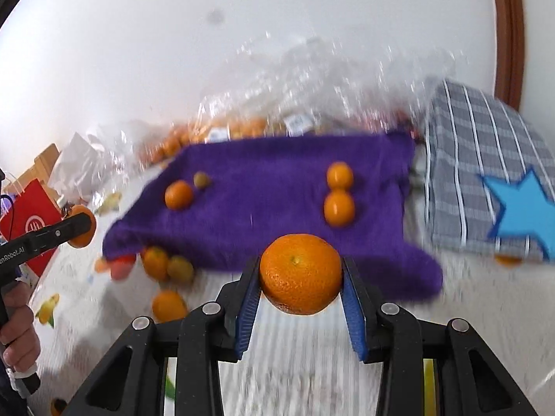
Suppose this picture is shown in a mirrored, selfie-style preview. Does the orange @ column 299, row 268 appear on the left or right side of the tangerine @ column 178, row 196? left
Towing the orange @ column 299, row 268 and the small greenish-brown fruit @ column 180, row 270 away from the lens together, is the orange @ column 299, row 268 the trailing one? yes
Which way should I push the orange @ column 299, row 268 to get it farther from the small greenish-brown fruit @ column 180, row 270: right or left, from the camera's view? right
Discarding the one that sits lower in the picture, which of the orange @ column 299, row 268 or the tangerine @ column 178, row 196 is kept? the tangerine
